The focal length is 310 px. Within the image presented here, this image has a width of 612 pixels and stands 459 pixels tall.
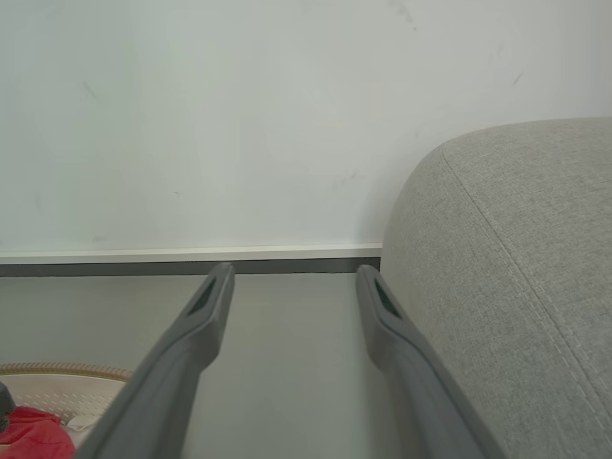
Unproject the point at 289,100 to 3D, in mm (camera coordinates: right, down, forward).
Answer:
(-23, -179, 445)

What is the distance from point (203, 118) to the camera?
1.520 ft

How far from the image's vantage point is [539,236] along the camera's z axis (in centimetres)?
18.9

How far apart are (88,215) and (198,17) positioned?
408 millimetres

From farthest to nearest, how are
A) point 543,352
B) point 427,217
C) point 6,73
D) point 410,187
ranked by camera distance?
point 6,73, point 410,187, point 427,217, point 543,352

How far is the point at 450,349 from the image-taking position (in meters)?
0.201

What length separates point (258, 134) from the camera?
1.559 ft

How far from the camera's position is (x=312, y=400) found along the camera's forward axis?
43.5 cm

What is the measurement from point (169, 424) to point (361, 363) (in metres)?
0.464

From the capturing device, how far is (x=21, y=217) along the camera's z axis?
58.2cm

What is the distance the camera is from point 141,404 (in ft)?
0.188

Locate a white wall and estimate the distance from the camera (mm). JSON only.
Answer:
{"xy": [211, 128], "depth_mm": 472}

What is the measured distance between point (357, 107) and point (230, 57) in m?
0.180

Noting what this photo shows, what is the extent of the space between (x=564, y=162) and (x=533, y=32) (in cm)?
25.9

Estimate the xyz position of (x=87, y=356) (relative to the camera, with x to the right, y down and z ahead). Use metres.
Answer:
(-0.384, 0.221, 0.511)

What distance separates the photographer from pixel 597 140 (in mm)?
241

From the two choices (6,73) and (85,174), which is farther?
(85,174)
